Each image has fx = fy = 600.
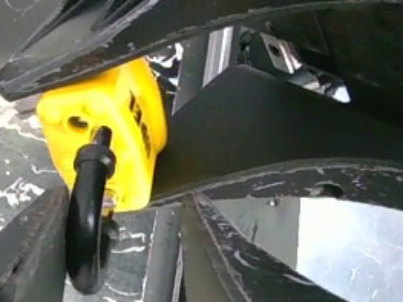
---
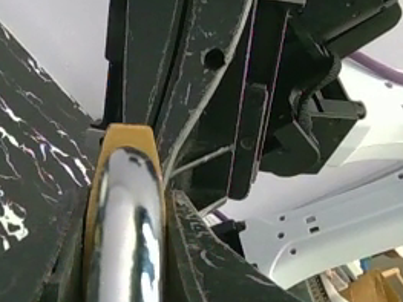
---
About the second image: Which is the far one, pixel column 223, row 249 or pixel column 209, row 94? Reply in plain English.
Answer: Of pixel column 223, row 249 and pixel column 209, row 94, the one with the larger depth is pixel column 209, row 94.
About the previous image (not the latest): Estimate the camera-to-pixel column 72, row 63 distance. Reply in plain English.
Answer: Along the camera's viewing axis, pixel column 72, row 63 is 15.7 cm out.
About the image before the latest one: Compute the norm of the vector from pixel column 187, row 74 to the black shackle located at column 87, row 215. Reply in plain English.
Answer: Measured point to point, pixel column 187, row 74 and the black shackle located at column 87, row 215 are 38.9 cm apart.
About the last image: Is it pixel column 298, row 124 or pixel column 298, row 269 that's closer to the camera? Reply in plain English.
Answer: Looking at pixel column 298, row 124 and pixel column 298, row 269, what sits nearer the lens is pixel column 298, row 124.
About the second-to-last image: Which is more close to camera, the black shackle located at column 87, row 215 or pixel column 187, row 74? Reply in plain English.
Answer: In the depth comparison of the black shackle located at column 87, row 215 and pixel column 187, row 74, the closer one is the black shackle located at column 87, row 215.
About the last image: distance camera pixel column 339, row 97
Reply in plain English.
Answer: Pixel column 339, row 97 sits 38.5 cm from the camera.
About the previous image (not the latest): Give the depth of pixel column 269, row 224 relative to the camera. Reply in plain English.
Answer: The depth of pixel column 269, row 224 is 55.1 cm.
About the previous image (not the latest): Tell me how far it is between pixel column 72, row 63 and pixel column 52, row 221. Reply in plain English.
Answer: In the real scene, pixel column 72, row 63 and pixel column 52, row 221 are separated by 5.2 cm, point to point.
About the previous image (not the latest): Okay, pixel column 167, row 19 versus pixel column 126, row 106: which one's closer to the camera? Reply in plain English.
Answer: Checking pixel column 167, row 19 against pixel column 126, row 106, the one with less depth is pixel column 167, row 19.
